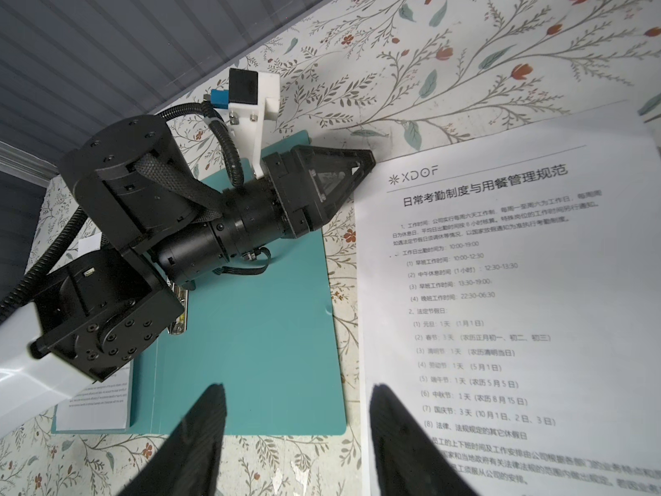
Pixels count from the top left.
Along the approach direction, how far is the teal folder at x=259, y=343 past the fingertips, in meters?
Roughly 0.160 meters.
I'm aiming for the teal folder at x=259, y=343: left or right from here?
Confirmed: left.
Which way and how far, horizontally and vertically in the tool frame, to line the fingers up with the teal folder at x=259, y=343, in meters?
Go 0.039 meters left and 0.138 meters down.
